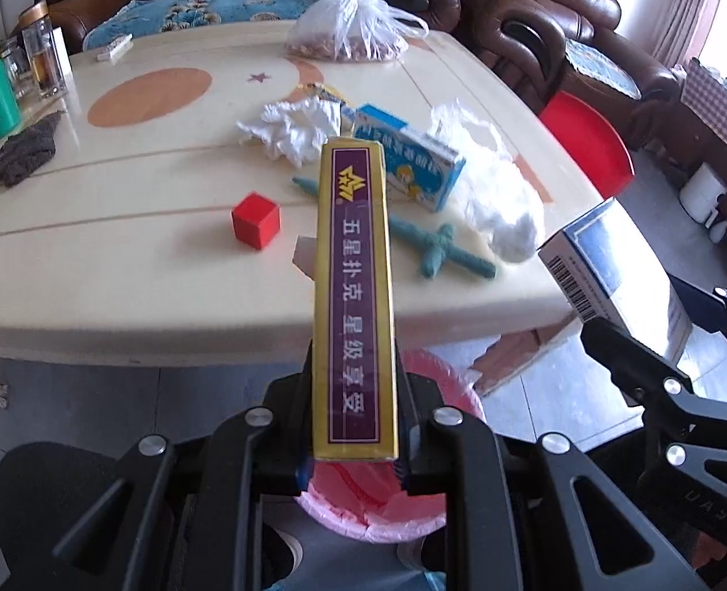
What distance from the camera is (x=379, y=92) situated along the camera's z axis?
450 millimetres

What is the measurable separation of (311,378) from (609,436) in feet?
3.097

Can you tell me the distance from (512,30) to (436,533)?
5.197ft

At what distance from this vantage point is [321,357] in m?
0.079

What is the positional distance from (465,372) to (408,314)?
8.80 inches

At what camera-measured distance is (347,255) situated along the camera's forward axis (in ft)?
0.288

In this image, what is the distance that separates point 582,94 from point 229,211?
1676mm

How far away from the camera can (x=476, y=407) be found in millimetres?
426

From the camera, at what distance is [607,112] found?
1.290 metres

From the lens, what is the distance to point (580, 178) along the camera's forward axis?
1.362ft

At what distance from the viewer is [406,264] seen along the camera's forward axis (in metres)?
0.288

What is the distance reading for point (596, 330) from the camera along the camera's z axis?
118mm

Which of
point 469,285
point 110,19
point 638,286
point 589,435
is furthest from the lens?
point 110,19

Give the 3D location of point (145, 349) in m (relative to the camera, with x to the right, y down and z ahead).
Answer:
(-0.171, 0.046, 0.239)

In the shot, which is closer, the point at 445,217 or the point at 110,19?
the point at 445,217

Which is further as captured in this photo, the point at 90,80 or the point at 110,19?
the point at 110,19

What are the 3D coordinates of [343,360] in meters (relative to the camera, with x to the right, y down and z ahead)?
(-0.004, 0.015, 0.079)

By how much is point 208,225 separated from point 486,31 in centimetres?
133.2

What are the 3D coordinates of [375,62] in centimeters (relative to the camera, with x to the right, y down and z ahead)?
(2.4, -40.3, 51.7)

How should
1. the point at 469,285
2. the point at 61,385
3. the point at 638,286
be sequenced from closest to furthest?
1. the point at 638,286
2. the point at 469,285
3. the point at 61,385

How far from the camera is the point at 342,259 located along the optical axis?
8.7 cm

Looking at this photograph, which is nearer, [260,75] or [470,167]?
[470,167]

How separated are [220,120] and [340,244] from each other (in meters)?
0.381
